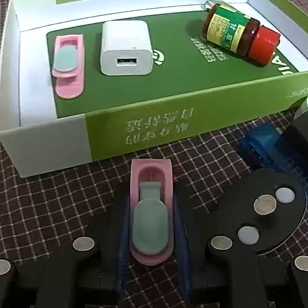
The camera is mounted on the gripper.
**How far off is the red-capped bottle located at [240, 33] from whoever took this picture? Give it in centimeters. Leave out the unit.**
18.0

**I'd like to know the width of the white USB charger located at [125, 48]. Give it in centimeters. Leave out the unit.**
3.1

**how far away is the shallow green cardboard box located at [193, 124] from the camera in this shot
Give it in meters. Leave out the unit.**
0.138

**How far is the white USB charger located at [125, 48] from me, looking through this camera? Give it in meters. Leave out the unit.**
0.162

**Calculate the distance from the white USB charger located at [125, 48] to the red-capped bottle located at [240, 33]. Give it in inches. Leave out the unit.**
3.3

